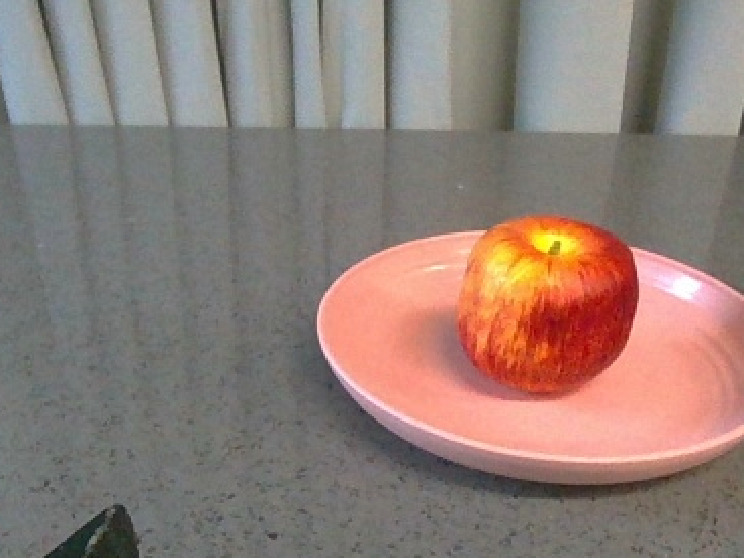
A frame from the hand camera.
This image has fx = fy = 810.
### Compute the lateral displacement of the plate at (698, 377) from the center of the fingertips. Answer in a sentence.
I'd say 12.3 centimeters right.

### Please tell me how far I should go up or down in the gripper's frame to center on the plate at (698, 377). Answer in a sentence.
Go 11.3 centimeters down.

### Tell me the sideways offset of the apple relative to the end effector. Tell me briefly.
Estimate: 4.9 centimeters right.

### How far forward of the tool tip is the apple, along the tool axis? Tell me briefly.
About 18.9 centimeters, forward only.

